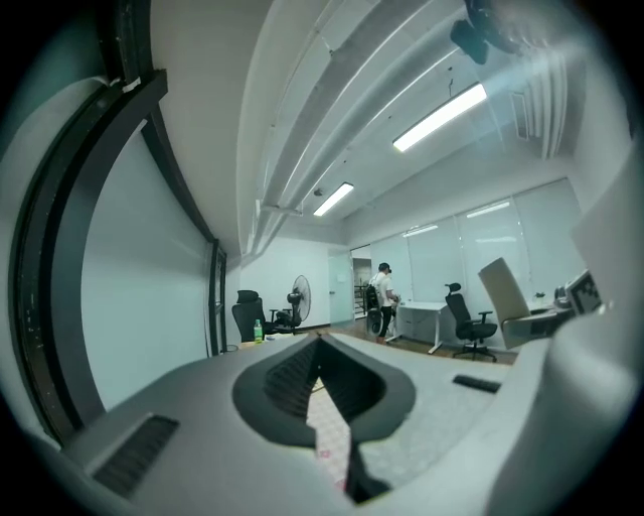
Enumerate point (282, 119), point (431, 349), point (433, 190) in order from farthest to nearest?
point (433, 190), point (431, 349), point (282, 119)

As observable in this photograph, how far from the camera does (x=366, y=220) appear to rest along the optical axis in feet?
13.36

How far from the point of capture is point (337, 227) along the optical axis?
188.02 inches

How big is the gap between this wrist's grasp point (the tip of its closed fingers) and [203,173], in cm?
87.4

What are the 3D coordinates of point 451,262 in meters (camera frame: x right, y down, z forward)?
(2.298, 0.082, 2.211)

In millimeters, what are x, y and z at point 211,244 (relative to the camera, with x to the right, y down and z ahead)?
(-1235, -152, 1497)

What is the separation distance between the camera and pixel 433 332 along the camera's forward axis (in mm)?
2302

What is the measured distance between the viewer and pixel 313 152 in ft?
6.96

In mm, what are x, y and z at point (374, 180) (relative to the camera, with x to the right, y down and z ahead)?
(1113, -1604, 2872)

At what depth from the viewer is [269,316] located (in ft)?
10.98

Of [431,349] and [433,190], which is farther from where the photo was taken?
[433,190]

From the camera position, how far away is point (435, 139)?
166.2cm

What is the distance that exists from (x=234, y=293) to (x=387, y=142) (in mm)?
3430

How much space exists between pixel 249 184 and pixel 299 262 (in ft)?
9.86

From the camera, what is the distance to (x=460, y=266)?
2069 millimetres

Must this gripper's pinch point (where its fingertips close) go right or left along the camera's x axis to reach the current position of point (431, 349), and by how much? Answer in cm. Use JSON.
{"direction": "right", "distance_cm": 181.1}

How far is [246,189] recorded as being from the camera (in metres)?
1.06

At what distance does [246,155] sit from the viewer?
73.3 cm

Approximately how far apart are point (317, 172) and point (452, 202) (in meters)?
2.70

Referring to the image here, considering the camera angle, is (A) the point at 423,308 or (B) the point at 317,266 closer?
(A) the point at 423,308

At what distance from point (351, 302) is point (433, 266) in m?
2.60

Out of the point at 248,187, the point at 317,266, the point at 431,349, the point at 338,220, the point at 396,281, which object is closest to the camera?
the point at 248,187

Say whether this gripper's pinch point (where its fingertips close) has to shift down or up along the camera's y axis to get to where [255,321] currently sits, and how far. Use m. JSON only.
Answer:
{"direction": "down", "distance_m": 0.807}

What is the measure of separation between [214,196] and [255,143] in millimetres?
386

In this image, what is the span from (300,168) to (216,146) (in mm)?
2338

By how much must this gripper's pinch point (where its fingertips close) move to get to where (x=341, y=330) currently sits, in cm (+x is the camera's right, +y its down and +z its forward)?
(52.5, 184.7, 364.9)

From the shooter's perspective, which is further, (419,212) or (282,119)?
(419,212)
